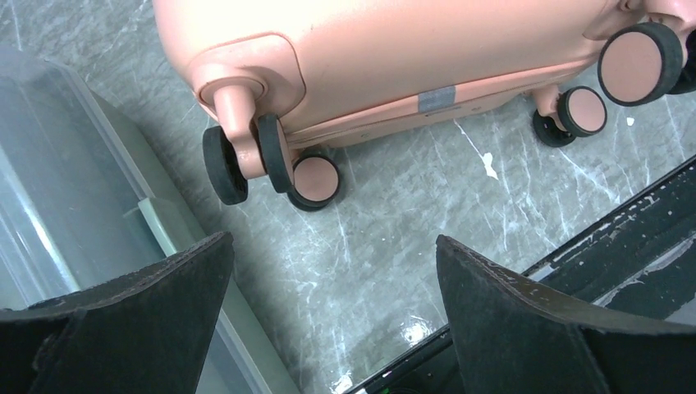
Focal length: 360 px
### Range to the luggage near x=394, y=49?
8.6 inches

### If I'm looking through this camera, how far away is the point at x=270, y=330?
15.7 inches

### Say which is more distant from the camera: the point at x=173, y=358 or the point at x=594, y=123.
The point at x=594, y=123

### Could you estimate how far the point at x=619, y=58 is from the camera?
9.6 inches

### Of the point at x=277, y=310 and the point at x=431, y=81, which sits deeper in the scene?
The point at x=277, y=310

